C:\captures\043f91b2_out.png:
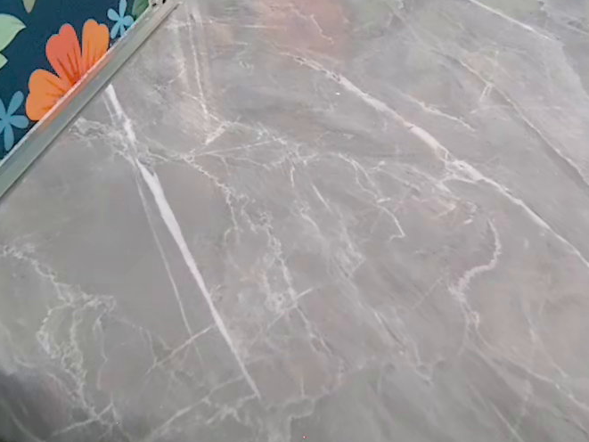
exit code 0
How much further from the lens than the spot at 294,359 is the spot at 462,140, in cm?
It's 7.0 centimeters farther away.

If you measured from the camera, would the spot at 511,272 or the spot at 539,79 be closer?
It looks like the spot at 511,272 is nearer.

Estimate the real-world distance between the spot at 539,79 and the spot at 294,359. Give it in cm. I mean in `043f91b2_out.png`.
About 20.6 centimeters.

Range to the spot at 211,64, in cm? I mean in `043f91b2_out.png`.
Close to 35.2 centimeters.

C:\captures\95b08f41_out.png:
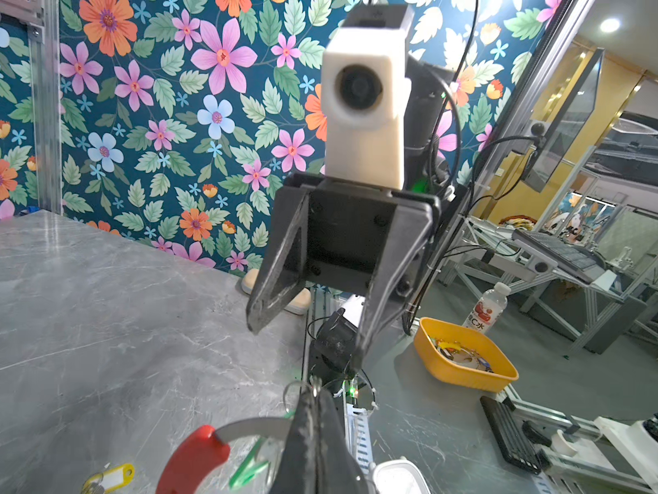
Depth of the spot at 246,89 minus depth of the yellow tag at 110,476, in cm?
The spot at 246,89 is 31.4 centimeters farther back.

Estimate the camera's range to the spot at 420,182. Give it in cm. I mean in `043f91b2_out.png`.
I'd estimate 27.2 centimeters.

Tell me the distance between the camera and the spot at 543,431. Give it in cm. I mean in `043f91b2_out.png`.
19.4 centimeters or so.

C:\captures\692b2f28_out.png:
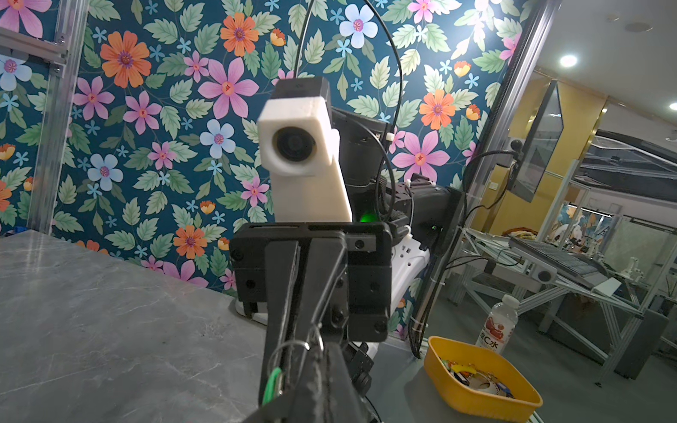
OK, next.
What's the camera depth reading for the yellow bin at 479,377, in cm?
Around 74.7 centimeters.

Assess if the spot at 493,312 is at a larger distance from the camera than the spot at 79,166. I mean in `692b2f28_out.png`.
yes

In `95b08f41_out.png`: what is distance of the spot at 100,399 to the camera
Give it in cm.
It's 36.9 centimeters away.

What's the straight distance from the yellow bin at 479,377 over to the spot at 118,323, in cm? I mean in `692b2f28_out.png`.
About 80.9 centimeters apart.

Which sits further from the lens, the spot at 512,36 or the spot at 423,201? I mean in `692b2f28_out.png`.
The spot at 512,36 is more distant.

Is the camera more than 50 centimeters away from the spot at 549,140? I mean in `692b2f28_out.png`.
yes

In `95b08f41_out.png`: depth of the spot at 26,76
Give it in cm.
Roughly 57.1 centimeters from the viewpoint.

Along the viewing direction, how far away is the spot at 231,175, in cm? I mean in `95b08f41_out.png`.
The spot at 231,175 sits about 69.7 centimeters away.

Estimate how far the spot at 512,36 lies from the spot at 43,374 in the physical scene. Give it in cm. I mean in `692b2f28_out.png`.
The distance is about 105.5 centimeters.

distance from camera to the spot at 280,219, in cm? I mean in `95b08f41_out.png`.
Estimated at 15.5 centimeters.

